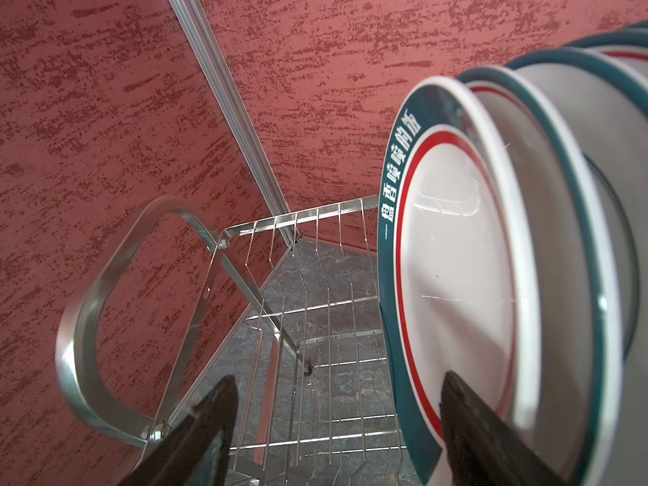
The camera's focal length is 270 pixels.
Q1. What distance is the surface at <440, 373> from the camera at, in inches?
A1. 7.2 in

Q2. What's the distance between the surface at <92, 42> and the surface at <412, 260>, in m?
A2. 0.498 m

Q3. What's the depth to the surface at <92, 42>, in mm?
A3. 380 mm

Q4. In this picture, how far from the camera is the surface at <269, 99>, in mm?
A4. 520 mm

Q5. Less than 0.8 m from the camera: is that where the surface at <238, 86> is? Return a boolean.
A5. true

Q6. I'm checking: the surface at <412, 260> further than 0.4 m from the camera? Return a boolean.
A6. false

